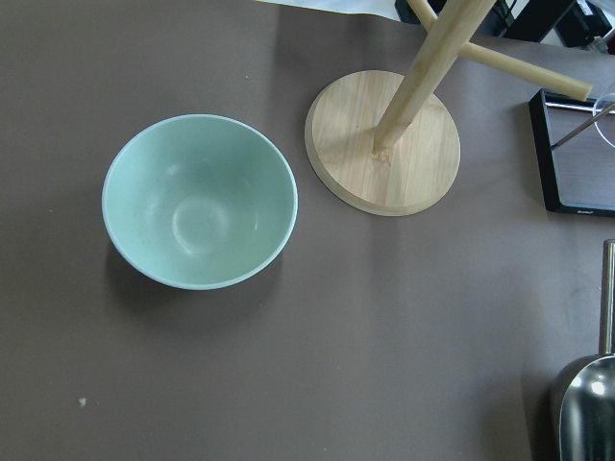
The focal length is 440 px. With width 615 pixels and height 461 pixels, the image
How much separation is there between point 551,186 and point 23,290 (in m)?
0.458

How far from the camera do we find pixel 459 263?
0.392 m

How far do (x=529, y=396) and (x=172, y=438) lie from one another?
0.922 feet

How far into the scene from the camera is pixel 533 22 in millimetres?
501

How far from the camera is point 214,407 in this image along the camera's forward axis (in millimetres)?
321

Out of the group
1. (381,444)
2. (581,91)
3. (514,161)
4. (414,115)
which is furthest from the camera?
(514,161)

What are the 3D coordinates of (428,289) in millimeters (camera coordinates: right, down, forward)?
(102, 52, 379)

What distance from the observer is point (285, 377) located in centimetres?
33.6

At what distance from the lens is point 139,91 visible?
39.5 cm

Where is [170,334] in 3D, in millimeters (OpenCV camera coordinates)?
(-103, 79, 332)

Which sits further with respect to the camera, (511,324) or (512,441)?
(511,324)

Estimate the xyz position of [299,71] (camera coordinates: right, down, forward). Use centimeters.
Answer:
(-0.9, -15.3, 43.1)

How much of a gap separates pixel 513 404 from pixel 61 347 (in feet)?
1.144

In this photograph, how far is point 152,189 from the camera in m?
0.341

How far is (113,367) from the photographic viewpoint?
1.044ft

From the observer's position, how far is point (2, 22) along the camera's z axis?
0.395 metres

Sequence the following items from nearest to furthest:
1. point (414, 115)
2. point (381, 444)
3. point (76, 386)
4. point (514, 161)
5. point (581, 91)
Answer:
1. point (581, 91)
2. point (76, 386)
3. point (381, 444)
4. point (414, 115)
5. point (514, 161)

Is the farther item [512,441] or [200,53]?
[200,53]

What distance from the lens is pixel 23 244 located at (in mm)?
336

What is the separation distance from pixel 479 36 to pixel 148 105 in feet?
1.177

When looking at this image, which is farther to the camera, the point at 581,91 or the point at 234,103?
the point at 234,103

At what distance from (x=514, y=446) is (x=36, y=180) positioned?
0.432 metres

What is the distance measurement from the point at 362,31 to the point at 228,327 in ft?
1.075
